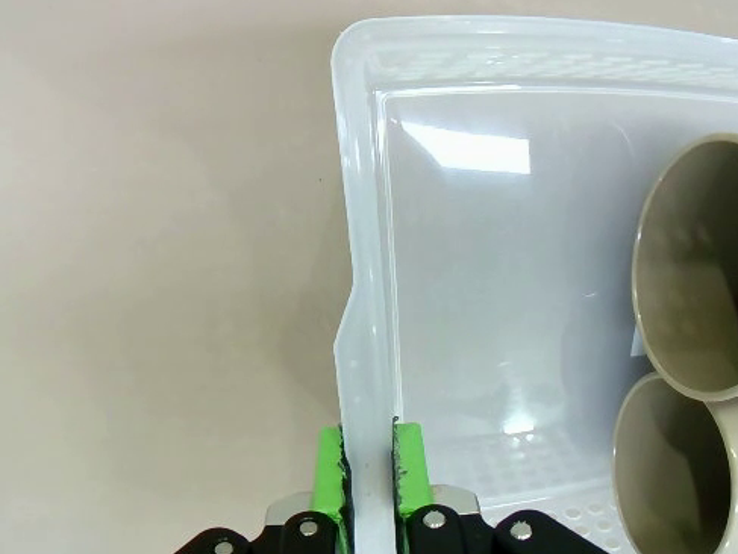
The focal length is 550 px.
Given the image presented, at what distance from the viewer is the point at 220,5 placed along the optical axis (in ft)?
0.627

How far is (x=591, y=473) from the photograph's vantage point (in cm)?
24.2

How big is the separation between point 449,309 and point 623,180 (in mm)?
86

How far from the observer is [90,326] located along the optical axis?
24.1 centimetres

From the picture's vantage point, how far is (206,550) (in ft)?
0.297

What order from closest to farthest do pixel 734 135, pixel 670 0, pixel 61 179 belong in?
pixel 734 135 → pixel 670 0 → pixel 61 179

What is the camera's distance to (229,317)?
23.5cm

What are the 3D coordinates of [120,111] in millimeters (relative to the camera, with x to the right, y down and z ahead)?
(-103, -70, 207)

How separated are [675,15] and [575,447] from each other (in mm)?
197

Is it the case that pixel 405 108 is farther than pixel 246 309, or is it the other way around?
pixel 246 309

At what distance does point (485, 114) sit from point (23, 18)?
20.3cm

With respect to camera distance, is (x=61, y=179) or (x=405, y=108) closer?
(x=405, y=108)

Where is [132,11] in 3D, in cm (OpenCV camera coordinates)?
(-9.5, -11.0, 19.2)

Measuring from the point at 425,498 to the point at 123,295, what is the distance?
18.1cm

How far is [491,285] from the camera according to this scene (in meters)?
0.210

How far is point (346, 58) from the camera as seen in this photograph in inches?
4.61

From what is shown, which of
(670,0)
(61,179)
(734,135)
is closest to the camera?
(734,135)

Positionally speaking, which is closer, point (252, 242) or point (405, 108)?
point (405, 108)

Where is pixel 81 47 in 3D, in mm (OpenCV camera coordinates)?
(-121, -99, 197)

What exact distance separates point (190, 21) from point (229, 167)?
62 millimetres

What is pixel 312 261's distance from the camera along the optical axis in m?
0.225

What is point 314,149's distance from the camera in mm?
209

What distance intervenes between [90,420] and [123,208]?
0.396ft
